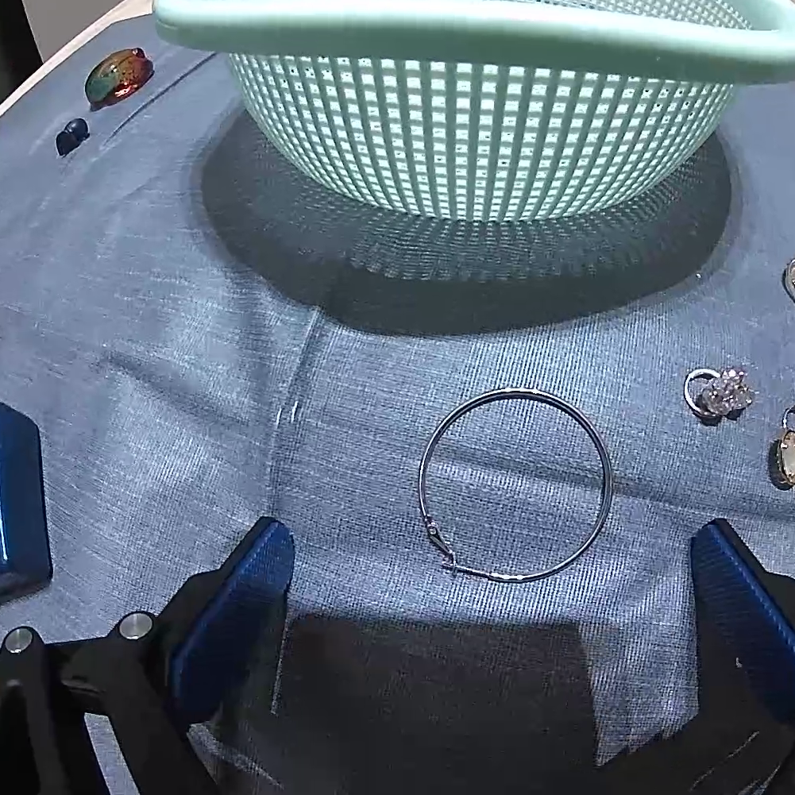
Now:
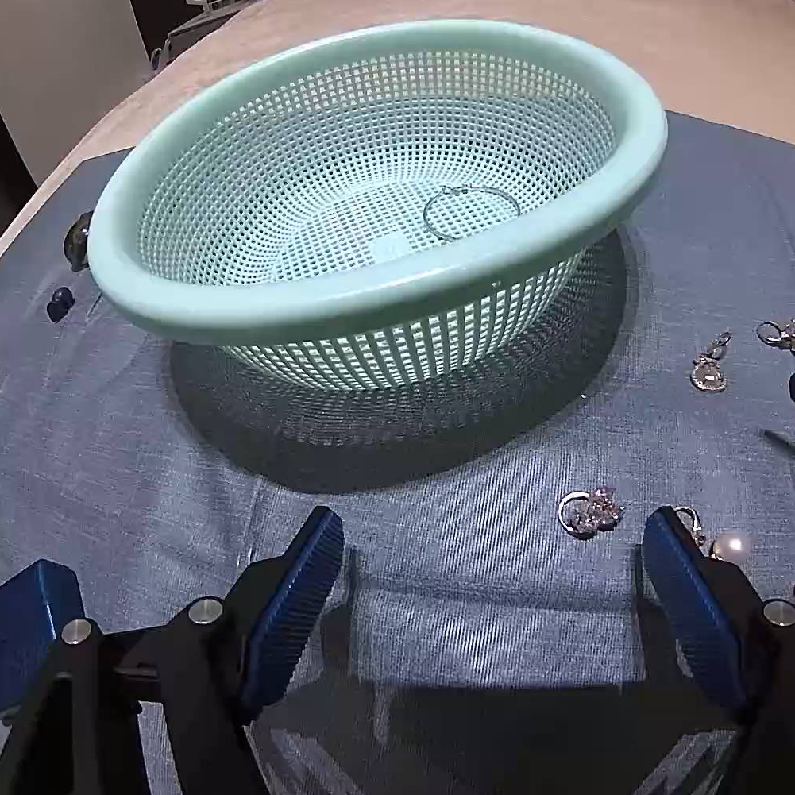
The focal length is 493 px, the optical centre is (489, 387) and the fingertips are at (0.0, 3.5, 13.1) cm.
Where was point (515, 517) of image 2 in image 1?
[638, 387]
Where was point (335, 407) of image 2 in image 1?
[420, 237]
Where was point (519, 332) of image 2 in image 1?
[638, 190]
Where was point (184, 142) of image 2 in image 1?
out of view
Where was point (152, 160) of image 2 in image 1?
out of view
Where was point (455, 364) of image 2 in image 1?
[570, 204]
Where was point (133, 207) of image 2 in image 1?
out of view
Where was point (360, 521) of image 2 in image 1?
[449, 373]
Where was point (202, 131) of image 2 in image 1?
out of view
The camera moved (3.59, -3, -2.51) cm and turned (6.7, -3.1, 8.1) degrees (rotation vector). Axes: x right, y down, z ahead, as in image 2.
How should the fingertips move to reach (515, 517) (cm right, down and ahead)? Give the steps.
In image 1: (638, 387)
Lens distortion: small
With the camera's turn undone = (638, 387) rotated by (-6.7, 3.1, -8.1) degrees = (671, 422)
Parallax in x = 671 - 515 = 156 px
Pixels from centre = 671 - 489 = 182 px
Depth = (focal length * move right - pixels from centre * move ahead) / parallax = (493 * 3.59 - 182 * (-2.51)) / 156 = (1769.87 - (-456.82)) / 156 = 2226.69 / 156 = 14.3 cm
Right of the camera = (x - centre x) * depth / focal length = (515 - 489) * 14.3 / 493 = 0.8 cm
Down from the camera = (y - centre y) * depth / focal length = (517 - 387) * 14.3 / 493 = 3.8 cm
From the fingertips = (right, down, depth) - fingertips = (0.8, 3.8, 14.3) - (0.0, 3.5, 13.1) = (0.8, 0.3, 1.2) cm
Is that point where the fingertips would close? maybe
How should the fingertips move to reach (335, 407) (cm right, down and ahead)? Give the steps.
In image 1: (420, 237)
Lens distortion: small
With the camera's turn undone = (420, 237) rotated by (-6.7, 3.1, -8.1) degrees = (433, 308)
Parallax in y = 308 - 407 = -99 px
Pixels from centre = 308 - 387 = -79 px
Depth = (focal length * move down - pixels from centre * move ahead) / parallax = (493 * (-3) - (-79) * (-2.51)) / (-99) = (-1479 - 198.29) / (-99) = -1677.29 / (-99) = 16.9 cm
Right of the camera ~ -5.5 cm
Down from the camera ~ 0.7 cm
From the fingertips = (right, down, depth) - fingertips = (-5.5, 0.7, 16.9) - (0.0, 3.5, 13.1) = (-5.5, -2.8, 3.8) cm
Is that point where the fingertips would close? no
